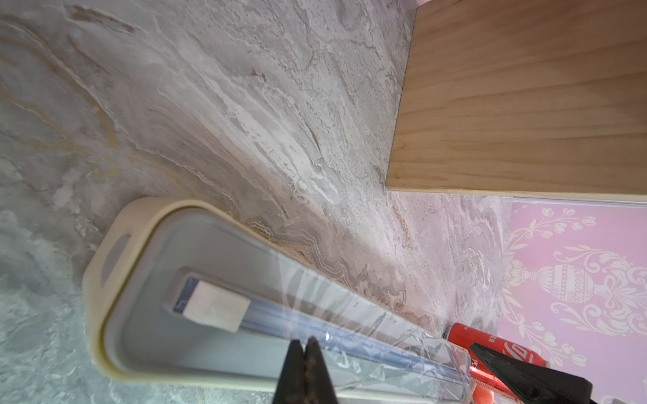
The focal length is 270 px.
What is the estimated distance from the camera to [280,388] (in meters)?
0.072

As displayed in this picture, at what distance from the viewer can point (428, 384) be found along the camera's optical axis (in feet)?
0.760

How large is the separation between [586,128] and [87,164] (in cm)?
28.8

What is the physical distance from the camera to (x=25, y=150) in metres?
0.094

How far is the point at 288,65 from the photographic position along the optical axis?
0.183 meters

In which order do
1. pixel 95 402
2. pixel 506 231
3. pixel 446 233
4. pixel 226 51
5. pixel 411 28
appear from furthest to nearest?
pixel 506 231, pixel 446 233, pixel 411 28, pixel 226 51, pixel 95 402

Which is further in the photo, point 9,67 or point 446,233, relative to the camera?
point 446,233

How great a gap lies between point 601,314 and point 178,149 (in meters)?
0.888

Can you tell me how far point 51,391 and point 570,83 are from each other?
1.106ft

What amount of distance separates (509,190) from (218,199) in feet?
0.681

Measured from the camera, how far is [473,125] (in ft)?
0.784

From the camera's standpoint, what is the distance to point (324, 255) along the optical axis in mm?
221

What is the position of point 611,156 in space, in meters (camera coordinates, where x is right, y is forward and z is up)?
(0.177, 0.180, 0.026)

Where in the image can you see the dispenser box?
[157,333]

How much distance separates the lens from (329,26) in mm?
210

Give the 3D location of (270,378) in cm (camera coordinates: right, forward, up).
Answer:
(-2.2, 11.0, -6.7)

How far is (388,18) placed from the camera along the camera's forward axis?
0.271 meters

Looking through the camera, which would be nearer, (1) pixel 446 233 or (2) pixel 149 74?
(2) pixel 149 74
